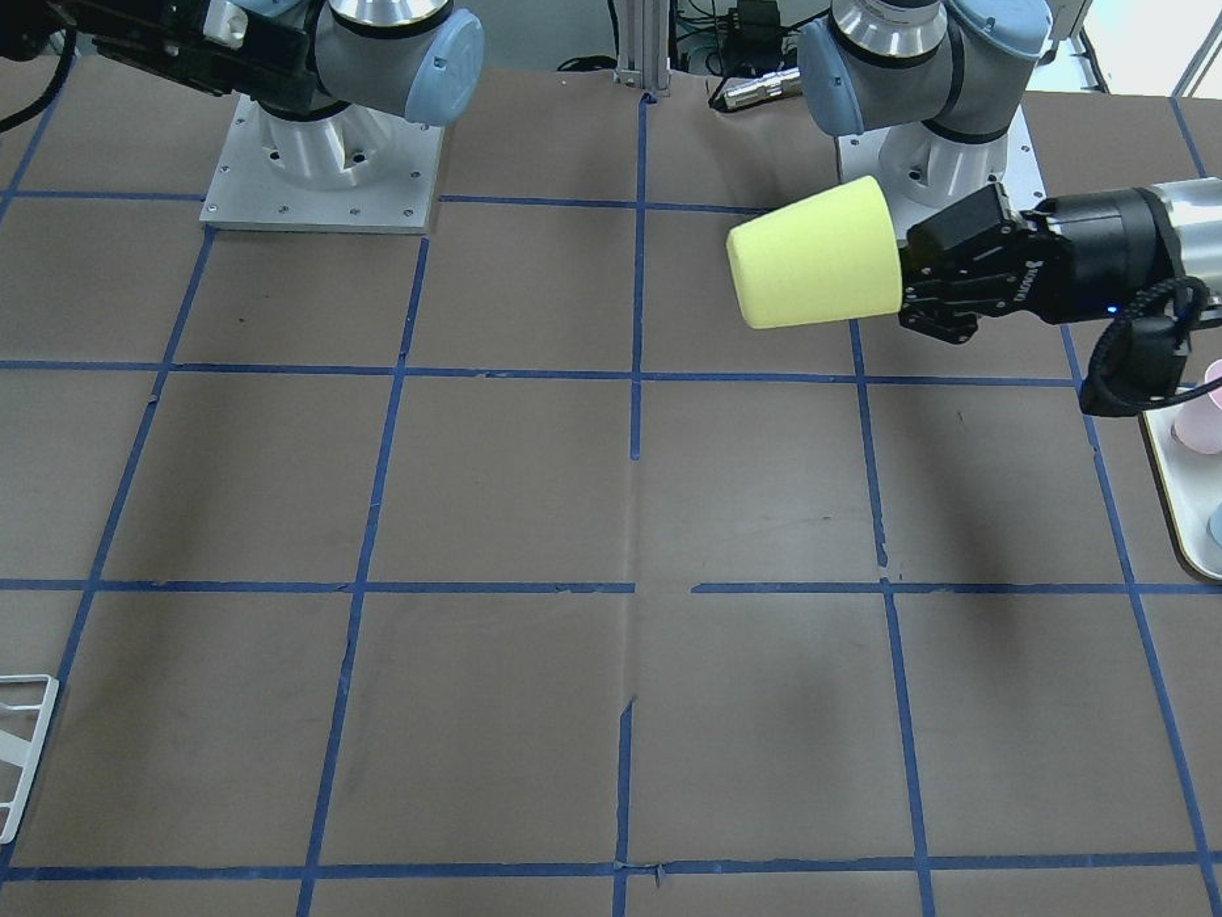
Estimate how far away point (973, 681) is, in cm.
82.7
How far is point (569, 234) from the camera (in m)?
1.061
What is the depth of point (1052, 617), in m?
0.860
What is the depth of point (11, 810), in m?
0.729
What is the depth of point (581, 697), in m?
0.800
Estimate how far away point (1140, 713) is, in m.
0.815
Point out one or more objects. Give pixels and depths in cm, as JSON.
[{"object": "black power adapter", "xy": [755, 25], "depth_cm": 228.6}]
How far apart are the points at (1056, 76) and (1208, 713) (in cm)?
190.2
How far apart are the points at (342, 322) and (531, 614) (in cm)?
40.1
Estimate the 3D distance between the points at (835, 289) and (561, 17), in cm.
210.6
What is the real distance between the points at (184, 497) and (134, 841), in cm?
30.8
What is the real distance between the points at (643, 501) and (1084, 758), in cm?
46.0
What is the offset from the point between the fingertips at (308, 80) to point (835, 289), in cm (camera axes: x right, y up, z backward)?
26.8, -9.7, -3.7
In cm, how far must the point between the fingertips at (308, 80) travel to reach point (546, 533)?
49.5
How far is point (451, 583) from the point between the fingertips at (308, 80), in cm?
49.9
